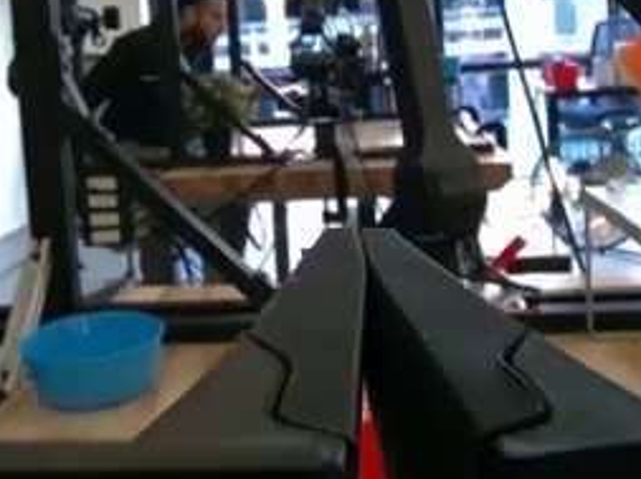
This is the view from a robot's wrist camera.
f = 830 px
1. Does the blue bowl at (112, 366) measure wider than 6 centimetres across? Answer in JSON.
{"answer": true}
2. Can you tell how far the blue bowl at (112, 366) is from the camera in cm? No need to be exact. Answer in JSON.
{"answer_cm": 65}
